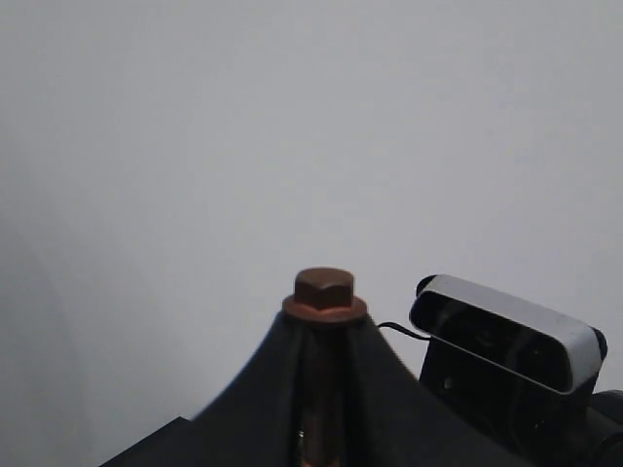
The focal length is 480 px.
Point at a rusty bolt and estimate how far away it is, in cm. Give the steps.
Pixel: (323, 292)
Endpoints: (294, 288), (353, 288)
Span in the image = 353 - 294 = 59 px
True span: about 1.4 cm
Depth = focal length * true span / span in the image = 480 * 1.4 / 59 = 11.4 cm
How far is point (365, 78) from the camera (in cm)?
63.7
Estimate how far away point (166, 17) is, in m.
0.68
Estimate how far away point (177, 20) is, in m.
0.68
